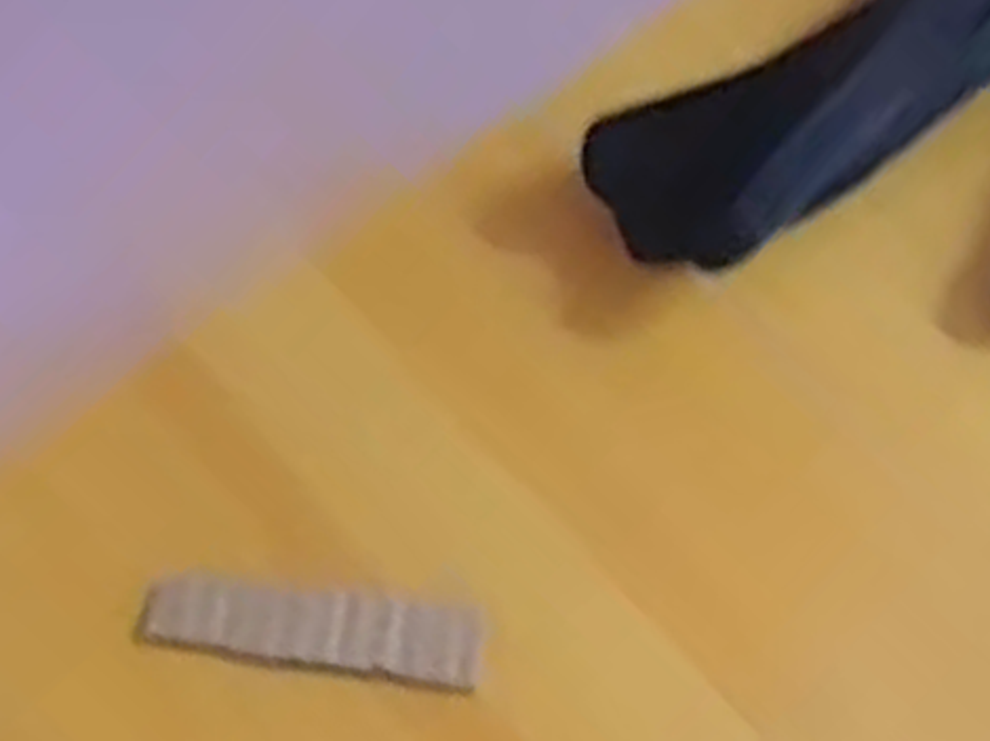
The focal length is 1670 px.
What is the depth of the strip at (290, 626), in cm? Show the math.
Edges: (141, 606), (483, 655)
True span ~ 8.8 cm
Span in pixels = sqrt((483 - 141)**2 + (655 - 606)**2) = 345 px
Distance = focal length * true span / span in pixels = 1670 * 8.8 / 345 = 42.6 cm
